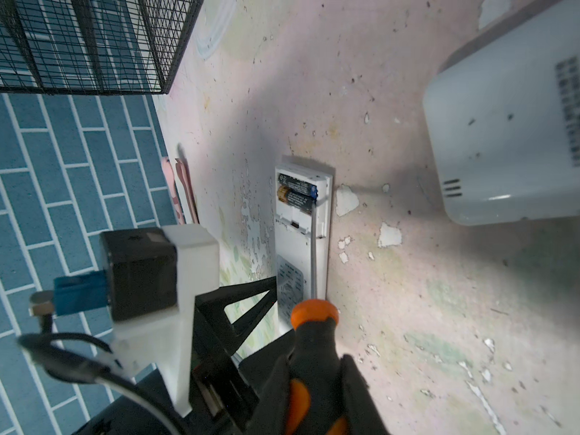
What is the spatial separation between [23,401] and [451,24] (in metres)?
0.745

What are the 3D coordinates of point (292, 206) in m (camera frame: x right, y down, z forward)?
(0.003, -0.006, 0.172)

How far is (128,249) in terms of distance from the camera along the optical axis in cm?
11.2

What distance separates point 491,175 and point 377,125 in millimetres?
62

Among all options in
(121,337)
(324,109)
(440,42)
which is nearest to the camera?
(440,42)

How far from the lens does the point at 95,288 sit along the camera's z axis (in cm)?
11.2

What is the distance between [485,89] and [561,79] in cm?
1.7

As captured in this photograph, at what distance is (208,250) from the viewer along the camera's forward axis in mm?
127

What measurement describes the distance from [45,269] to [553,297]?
680 mm

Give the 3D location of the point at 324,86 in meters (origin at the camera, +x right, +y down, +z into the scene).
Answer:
(0.022, -0.073, 0.149)

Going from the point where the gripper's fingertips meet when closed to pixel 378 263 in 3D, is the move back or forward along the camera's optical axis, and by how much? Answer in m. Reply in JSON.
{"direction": "forward", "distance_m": 0.050}

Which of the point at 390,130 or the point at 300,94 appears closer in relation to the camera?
the point at 390,130

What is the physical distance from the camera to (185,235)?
12.9 cm

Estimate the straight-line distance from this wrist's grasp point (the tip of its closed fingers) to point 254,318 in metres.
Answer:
0.124

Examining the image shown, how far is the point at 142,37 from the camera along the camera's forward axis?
46.4 cm

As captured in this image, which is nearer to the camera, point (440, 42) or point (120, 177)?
point (440, 42)

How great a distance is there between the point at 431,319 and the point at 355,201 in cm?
7.3

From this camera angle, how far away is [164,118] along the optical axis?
19.70 inches

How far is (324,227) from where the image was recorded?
0.165 m

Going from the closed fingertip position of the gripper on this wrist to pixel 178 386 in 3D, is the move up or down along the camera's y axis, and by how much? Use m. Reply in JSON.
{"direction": "down", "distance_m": 0.029}

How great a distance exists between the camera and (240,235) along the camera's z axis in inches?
12.41

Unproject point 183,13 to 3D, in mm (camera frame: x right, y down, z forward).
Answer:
(-114, -208, 290)

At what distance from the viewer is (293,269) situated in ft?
0.614

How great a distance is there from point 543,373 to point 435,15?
13.9cm

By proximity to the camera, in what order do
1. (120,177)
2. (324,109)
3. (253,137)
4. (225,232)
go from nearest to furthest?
(324,109), (253,137), (225,232), (120,177)

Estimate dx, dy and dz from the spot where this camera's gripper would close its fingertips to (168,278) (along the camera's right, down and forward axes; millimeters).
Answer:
(-63, -27, 27)

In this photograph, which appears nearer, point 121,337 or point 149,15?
point 121,337
